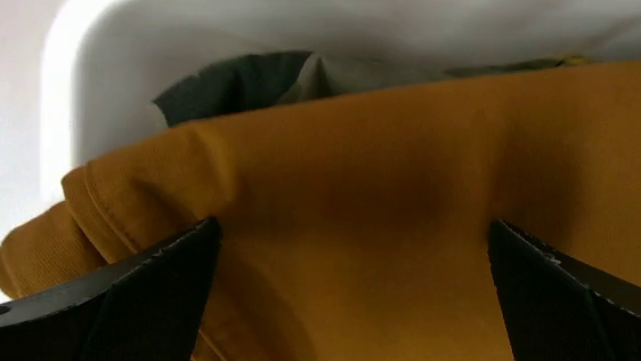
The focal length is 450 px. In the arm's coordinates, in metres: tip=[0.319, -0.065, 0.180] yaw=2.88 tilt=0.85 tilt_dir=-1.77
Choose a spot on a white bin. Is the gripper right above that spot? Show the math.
White bin: pixel (152, 18)
Going straight down, the gripper lands at: (350, 229)
Offset right in the picture ≈ -0.074 m
Offset up in the picture ≈ 0.073 m
Picture right, in the arm's axes = (cos(yaw), sin(yaw)) = (cos(2.88), sin(2.88)) = (-0.966, 0.259)
Picture up, in the arm's axes = (-sin(yaw), cos(yaw)) = (-0.259, -0.966)
Move = offset right * picture right + offset up * picture up = -0.074 * (-0.966, 0.259) + 0.073 * (-0.259, -0.966) = (0.053, -0.090) m
New position = tip + move = (0.319, -0.065) + (0.053, -0.090) = (0.372, -0.155) m
Distance to move = sqrt(0.053^2 + (-0.090)^2) = 0.104 m
Lined up (within 0.02 m)? 0.104 >= 0.02, so no
